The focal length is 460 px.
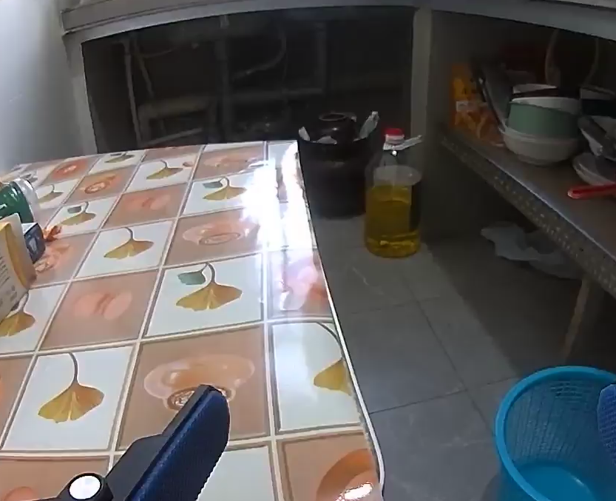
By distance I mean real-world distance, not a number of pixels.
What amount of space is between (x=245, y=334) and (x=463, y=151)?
2.756 ft

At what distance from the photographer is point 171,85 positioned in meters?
1.623

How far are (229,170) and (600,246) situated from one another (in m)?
0.534

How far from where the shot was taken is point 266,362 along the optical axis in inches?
11.23

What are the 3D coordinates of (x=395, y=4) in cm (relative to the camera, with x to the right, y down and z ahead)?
(20.8, -69.2, 113.3)

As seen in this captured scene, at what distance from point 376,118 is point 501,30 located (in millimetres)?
512

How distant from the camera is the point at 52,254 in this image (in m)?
0.455

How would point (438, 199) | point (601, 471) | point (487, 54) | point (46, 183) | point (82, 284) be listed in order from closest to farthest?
point (82, 284), point (601, 471), point (46, 183), point (487, 54), point (438, 199)

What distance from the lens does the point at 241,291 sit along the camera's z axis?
1.179ft

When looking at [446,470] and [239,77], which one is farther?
[239,77]

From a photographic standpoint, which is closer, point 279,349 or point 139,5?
point 279,349

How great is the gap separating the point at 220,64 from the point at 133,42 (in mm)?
377

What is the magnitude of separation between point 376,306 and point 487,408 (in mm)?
387

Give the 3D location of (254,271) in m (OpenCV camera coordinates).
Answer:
(-0.045, 0.017, 0.381)

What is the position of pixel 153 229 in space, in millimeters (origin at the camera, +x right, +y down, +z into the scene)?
(-168, -23, 474)

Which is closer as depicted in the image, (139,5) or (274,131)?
(139,5)

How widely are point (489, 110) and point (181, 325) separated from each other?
911mm

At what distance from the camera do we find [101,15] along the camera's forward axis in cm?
108.1

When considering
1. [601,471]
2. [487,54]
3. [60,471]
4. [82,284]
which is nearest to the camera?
[60,471]

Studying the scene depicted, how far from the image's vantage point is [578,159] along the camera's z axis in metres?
0.754

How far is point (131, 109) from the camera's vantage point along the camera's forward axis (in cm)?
163.3

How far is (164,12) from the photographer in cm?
112.3

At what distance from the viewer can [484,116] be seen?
3.216 feet
